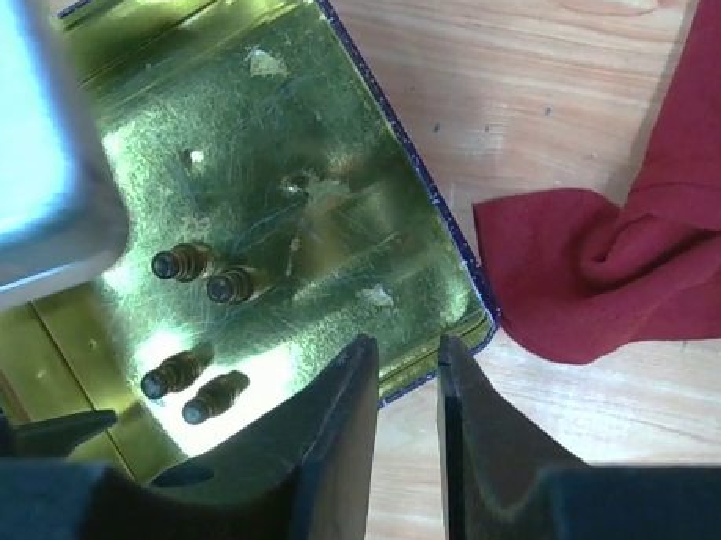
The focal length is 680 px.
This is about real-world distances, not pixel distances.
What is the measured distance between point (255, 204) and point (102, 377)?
0.098 m

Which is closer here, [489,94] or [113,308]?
[489,94]

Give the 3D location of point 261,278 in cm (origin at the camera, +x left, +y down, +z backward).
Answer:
(4.0, 0.3, -28.5)

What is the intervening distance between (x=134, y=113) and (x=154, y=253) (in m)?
0.058

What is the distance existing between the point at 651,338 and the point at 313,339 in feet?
0.452

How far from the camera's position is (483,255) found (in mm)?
271

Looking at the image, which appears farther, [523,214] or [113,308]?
[113,308]

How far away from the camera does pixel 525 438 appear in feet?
0.282

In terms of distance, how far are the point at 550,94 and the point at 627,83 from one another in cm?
3.2

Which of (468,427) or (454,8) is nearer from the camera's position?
(468,427)

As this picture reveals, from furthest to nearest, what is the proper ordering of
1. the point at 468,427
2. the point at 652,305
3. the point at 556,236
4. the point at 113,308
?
1. the point at 113,308
2. the point at 556,236
3. the point at 652,305
4. the point at 468,427

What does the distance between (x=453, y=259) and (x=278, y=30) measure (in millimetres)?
117

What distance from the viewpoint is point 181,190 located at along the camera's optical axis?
288 mm

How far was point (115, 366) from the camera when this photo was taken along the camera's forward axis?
29.7 centimetres

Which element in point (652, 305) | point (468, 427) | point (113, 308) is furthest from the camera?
point (113, 308)

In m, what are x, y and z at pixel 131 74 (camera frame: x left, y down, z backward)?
(0.093, -0.080, -0.287)

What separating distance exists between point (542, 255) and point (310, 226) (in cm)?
9.5

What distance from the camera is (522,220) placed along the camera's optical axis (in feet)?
0.879

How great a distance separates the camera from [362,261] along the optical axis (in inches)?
10.94

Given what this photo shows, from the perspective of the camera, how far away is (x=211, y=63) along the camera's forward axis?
0.283m

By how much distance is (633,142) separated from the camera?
0.265 metres

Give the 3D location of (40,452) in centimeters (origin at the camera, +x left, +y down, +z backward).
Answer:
(7.5, 4.3, -16.8)

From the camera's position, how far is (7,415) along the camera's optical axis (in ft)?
0.813
